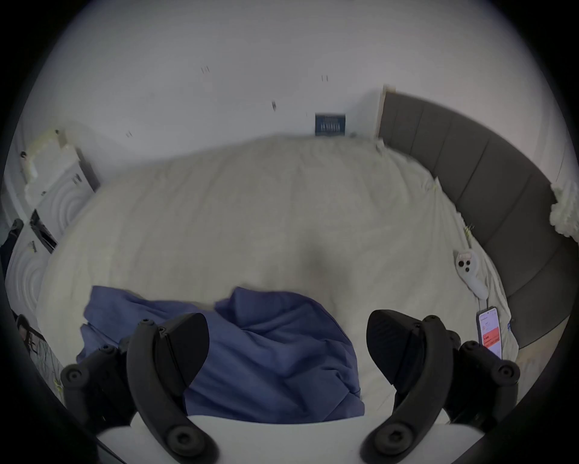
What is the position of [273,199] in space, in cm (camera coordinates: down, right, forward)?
(-8.0, -4.1, 41.6)

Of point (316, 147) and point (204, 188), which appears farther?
point (316, 147)

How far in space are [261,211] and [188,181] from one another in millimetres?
342

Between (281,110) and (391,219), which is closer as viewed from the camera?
(391,219)

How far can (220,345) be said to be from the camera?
188mm

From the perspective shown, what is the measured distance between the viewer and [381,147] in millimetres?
601

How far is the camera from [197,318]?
8.2cm

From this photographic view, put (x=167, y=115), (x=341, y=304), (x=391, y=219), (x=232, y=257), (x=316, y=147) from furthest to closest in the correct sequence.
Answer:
(x=167, y=115) > (x=316, y=147) > (x=391, y=219) > (x=232, y=257) > (x=341, y=304)

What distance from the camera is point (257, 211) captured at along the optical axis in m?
0.393

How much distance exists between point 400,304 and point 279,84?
3.267ft

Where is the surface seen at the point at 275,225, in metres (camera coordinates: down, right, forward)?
(-0.015, -0.031, 0.362)

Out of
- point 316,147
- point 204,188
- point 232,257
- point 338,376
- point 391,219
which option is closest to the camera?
point 338,376

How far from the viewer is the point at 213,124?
30.57 inches

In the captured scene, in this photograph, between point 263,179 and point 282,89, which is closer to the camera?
point 263,179

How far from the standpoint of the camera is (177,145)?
0.822 meters

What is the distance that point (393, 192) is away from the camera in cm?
40.7

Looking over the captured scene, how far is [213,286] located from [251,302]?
0.266 ft

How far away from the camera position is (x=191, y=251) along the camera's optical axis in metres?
0.329

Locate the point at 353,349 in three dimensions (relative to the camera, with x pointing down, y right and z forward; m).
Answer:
(0.172, 0.093, 0.204)

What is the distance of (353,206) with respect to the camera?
0.384 metres

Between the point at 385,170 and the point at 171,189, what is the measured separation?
727 millimetres

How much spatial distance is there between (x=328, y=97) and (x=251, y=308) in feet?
3.257

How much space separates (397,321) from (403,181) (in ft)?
1.685
